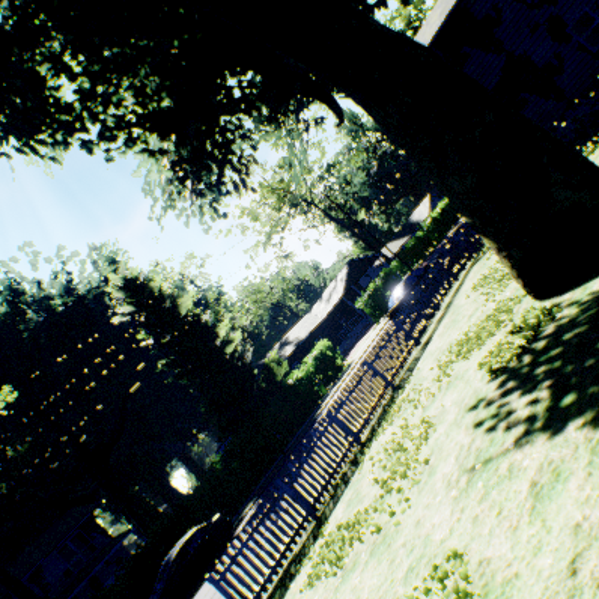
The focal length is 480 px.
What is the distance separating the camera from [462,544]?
5224 mm

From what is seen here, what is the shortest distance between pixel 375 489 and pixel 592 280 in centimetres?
536

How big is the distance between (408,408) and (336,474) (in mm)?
2710

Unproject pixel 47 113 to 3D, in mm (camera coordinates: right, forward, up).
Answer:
(-6550, 12833, 4860)

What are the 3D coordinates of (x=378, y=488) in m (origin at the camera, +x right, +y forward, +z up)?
(1.53, 9.11, -3.58)

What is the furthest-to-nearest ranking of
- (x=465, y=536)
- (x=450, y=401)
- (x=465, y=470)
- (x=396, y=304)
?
1. (x=396, y=304)
2. (x=450, y=401)
3. (x=465, y=470)
4. (x=465, y=536)

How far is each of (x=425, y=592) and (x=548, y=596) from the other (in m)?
1.75

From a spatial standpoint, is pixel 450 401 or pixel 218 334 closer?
pixel 450 401

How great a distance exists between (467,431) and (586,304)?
2616 mm

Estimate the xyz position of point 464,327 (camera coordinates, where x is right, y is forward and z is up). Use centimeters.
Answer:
(451, 1287, -76)

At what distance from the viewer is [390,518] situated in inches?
296

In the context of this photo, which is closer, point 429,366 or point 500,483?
point 500,483

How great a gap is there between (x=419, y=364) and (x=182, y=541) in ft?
44.0

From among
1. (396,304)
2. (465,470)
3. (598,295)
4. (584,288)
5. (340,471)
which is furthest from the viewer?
(396,304)

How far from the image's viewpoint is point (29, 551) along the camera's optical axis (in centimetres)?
4136

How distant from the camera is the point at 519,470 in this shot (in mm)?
5305

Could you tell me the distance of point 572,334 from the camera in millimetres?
6680

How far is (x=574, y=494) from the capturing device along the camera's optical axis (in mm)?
4243

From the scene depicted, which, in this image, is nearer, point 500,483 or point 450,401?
point 500,483

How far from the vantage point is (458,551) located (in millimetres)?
5192

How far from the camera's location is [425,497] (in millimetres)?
6976

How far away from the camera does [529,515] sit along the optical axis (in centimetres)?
459

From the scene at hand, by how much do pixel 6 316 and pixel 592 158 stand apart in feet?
171
